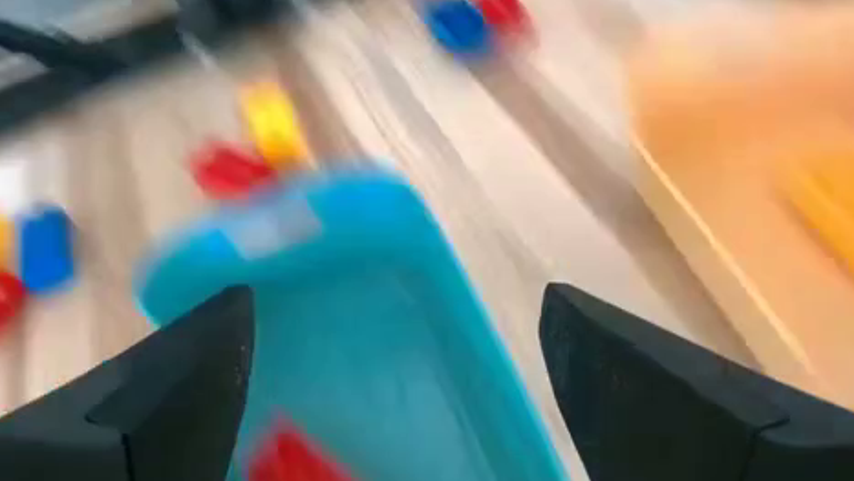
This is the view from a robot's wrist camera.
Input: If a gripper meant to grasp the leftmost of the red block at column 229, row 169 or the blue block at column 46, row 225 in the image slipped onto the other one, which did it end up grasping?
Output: The red block.
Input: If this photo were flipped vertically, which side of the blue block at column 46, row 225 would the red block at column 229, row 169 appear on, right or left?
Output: Right.
